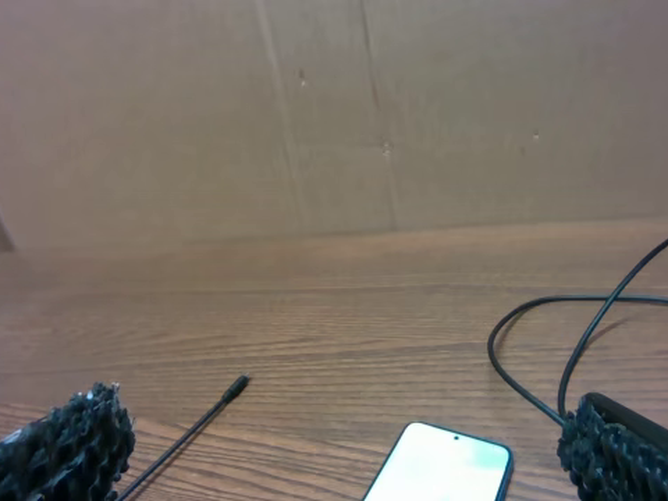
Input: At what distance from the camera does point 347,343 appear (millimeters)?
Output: 426 millimeters
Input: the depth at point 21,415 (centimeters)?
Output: 44.2 centimeters
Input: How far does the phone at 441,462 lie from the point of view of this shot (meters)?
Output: 0.278 meters
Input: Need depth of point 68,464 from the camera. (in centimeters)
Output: 7.8 centimeters
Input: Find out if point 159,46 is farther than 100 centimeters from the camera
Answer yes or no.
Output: no
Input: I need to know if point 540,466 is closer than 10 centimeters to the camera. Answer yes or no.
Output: no
